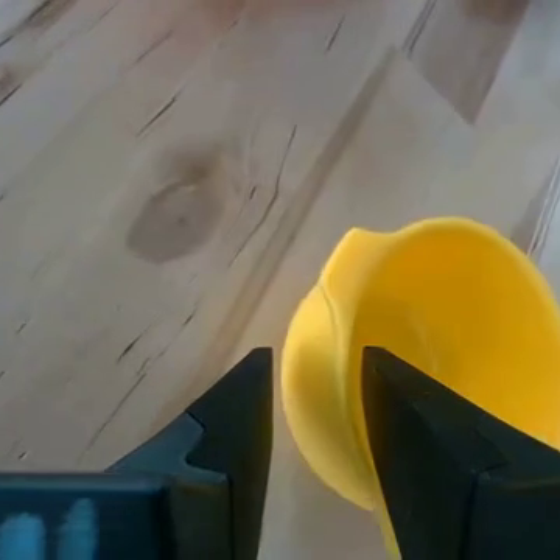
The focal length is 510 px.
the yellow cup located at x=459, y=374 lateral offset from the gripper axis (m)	right by 0.040
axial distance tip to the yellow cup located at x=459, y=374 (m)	0.026
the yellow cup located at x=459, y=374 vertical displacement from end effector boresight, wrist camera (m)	down by 0.016
